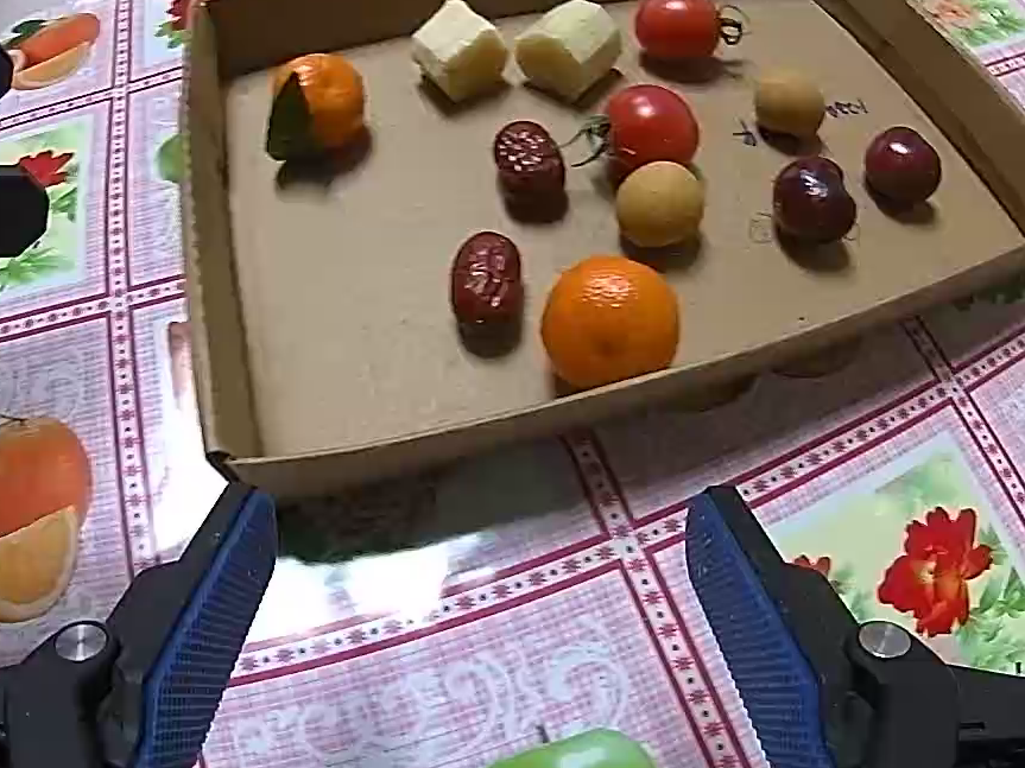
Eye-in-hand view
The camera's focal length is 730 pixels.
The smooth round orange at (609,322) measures 3.6 cm across.
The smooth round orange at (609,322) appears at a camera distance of 17.5 cm.
